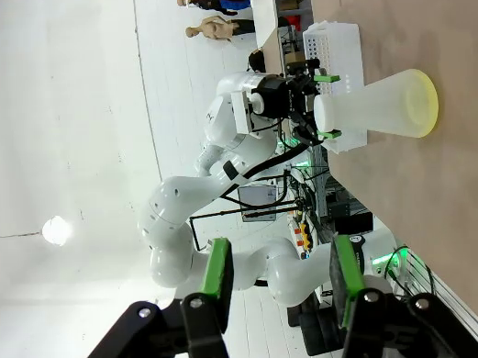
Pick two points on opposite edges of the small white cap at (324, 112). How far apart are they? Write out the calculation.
Actual size ≈ 5.8 cm
Endpoints: (324, 95), (324, 131)
Size in the image = 131 − 95 = 36 px
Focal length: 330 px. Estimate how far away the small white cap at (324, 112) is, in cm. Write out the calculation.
Distance from the camera = focal length × actual size ÷ size in the image = 330 × 5.8 ÷ 36 = 53.2 cm
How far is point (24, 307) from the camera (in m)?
3.50
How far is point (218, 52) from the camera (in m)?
4.18
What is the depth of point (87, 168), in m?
4.33
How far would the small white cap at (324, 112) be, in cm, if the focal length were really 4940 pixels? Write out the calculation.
Distance from the camera = focal length × actual size ÷ size in the image = 4940 × 5.8 ÷ 36 = 795.9 cm
